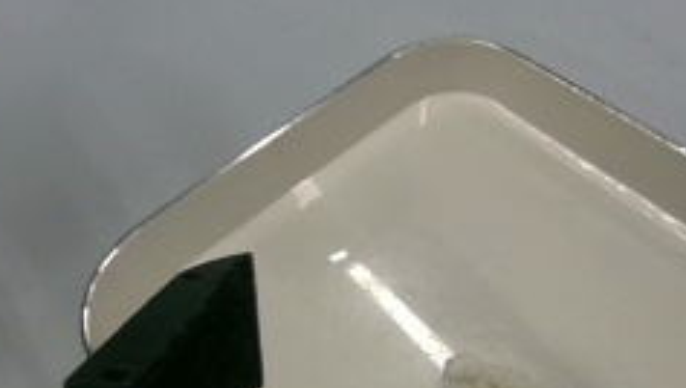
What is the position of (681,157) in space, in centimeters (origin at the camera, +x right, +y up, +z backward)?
(9.0, 1.0, -15.8)

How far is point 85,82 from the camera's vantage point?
28.1 centimetres

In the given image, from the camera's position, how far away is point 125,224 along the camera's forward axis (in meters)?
0.221

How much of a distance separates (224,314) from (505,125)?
0.140m

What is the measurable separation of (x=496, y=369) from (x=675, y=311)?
0.050 metres

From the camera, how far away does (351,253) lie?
0.611ft

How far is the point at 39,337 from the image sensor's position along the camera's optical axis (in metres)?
0.199

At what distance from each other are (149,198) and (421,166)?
95mm

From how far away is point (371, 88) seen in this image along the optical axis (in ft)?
0.689

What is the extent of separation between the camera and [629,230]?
166 millimetres

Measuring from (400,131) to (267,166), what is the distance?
46mm

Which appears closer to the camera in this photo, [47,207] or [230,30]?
[47,207]

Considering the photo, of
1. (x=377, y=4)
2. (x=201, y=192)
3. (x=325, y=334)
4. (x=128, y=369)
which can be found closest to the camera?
(x=128, y=369)

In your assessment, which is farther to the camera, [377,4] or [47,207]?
[377,4]

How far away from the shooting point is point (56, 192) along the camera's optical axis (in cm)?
24.1

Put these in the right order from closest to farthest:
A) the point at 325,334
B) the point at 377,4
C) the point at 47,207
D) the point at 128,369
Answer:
the point at 128,369
the point at 325,334
the point at 47,207
the point at 377,4

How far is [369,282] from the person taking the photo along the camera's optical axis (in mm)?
178

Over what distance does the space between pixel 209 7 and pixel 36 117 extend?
8.6 cm

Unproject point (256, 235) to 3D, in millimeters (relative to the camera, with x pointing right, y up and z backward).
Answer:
(-26, -13, -201)

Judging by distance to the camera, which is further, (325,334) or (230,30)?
(230,30)

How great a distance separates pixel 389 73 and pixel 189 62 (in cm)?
10.0

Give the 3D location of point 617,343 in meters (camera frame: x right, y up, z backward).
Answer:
(0.068, -0.037, -0.146)

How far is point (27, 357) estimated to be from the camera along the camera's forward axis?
195 millimetres
